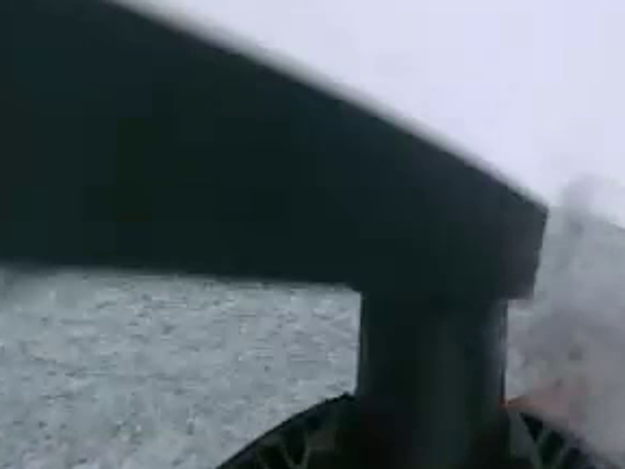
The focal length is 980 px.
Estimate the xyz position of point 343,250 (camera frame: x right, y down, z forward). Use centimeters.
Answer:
(0.3, 0.2, 9.2)

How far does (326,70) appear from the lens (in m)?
0.68

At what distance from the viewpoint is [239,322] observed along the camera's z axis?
0.38 m

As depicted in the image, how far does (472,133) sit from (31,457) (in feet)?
1.21

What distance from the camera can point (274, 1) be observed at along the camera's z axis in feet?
2.29

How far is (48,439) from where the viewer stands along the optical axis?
311 mm

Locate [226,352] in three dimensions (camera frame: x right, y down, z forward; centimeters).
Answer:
(-3.0, 4.2, 36.3)

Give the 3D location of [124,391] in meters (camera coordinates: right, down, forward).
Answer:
(-0.060, 0.051, 0.337)

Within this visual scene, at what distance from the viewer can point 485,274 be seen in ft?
0.34

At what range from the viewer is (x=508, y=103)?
1.885 ft

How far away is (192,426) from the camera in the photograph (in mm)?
319

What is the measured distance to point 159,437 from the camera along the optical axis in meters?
0.31

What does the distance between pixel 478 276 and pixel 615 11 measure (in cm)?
44.5

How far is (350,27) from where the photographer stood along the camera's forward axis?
2.140 ft
